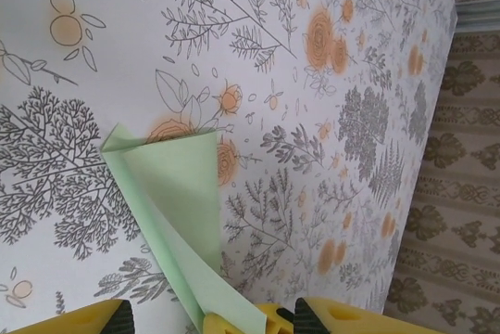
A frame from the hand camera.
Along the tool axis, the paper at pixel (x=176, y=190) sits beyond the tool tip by 4.0 inches.
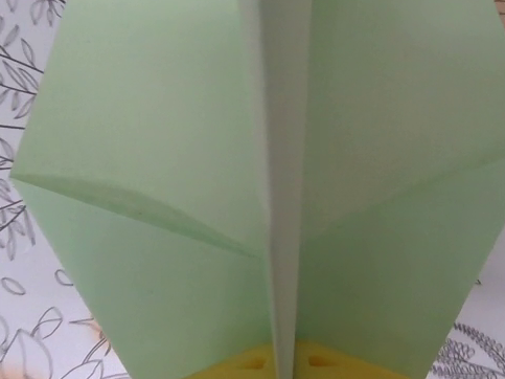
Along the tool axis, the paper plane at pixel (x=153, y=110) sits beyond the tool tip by 0.3 inches.
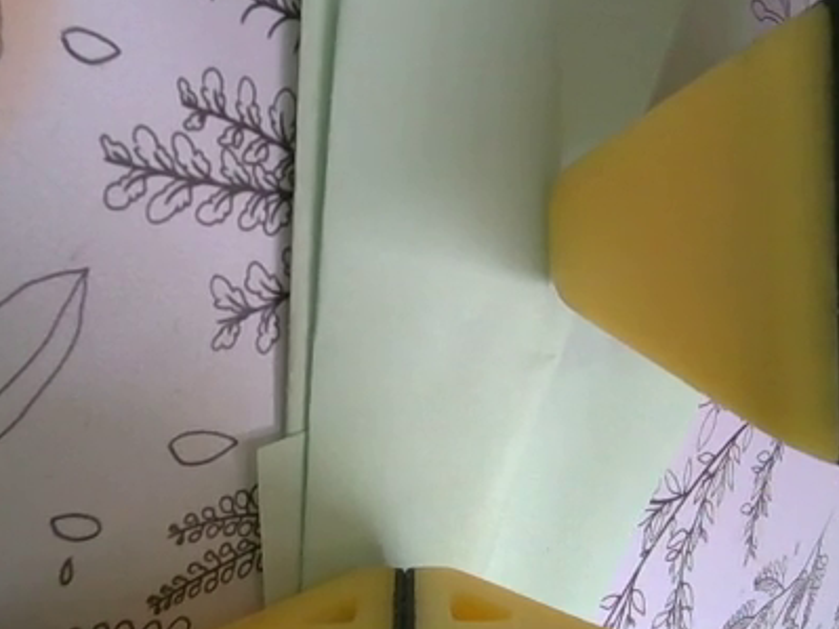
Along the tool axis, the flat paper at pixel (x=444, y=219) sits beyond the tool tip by 0.8 inches.
